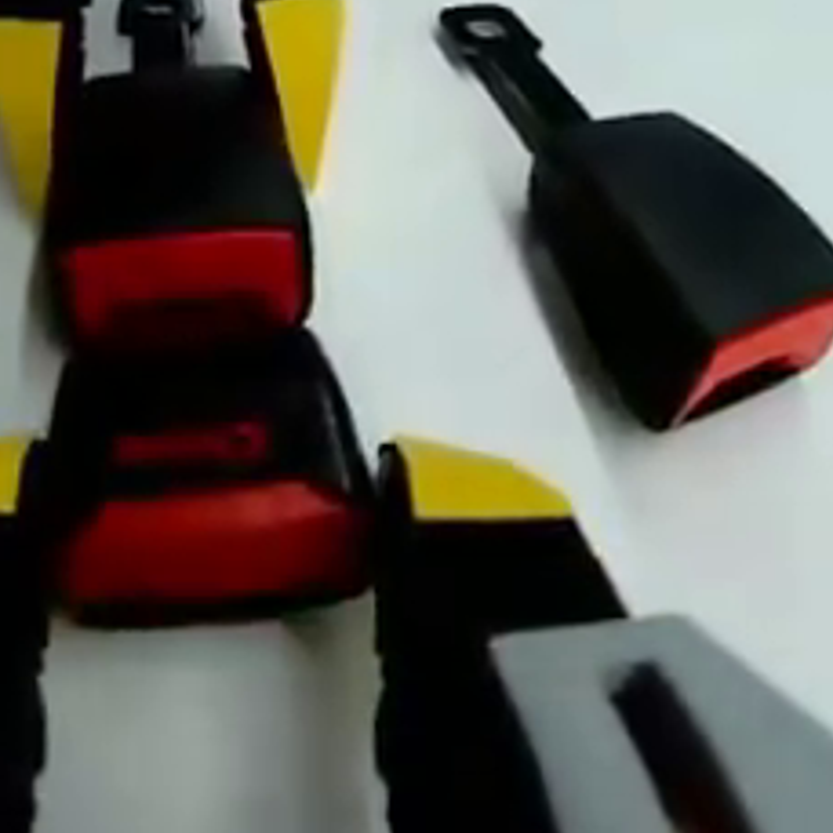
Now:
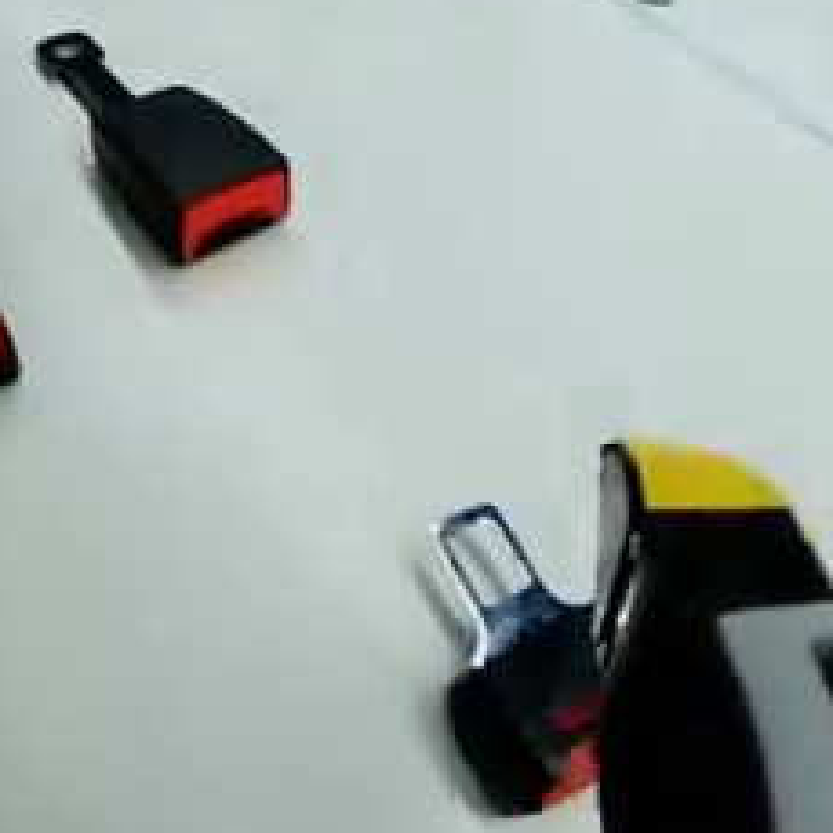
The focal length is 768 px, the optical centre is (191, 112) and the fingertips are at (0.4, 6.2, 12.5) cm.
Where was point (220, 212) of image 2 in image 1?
[753, 354]
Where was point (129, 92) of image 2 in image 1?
[583, 109]
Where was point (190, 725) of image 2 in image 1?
out of view
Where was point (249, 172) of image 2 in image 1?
[806, 296]
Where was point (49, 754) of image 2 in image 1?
out of view
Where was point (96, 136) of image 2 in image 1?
[537, 170]
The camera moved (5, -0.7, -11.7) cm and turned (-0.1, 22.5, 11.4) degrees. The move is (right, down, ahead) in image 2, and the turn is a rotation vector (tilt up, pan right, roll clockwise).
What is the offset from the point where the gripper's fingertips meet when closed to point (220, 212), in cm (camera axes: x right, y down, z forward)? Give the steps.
Same point in image 1: (753, 354)
Lens distortion: too large to triangulate
Estimated depth ≈ 25.5 cm
Right of the camera = (x - centre x) × depth / focal length = (220 - 191) × 25.5 / 768 = 1.0 cm
Down from the camera = (y - centre y) × depth / focal length = (212 - 112) × 25.5 / 768 = 3.3 cm
Offset = (right, down, depth) - fingertips = (1.0, 3.3, 25.5) - (0.4, 6.2, 12.5) = (0.6, -2.9, 13.0) cm
Between the fingers? no
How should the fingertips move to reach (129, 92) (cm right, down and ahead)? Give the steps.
Same point in image 1: (583, 109)
Lens distortion: too large to triangulate
Estimated depth ≈ 33.4 cm
Right of the camera = (x - centre x) × depth / focal length = (129 - 191) × 33.4 / 768 = -2.7 cm
Down from the camera = (y - centre y) × depth / focal length = (92 - 112) × 33.4 / 768 = -0.9 cm
Offset = (right, down, depth) - fingertips = (-2.7, -0.9, 33.4) - (0.4, 6.2, 12.5) = (-3.1, -7.1, 20.9) cm
Between the fingers? no
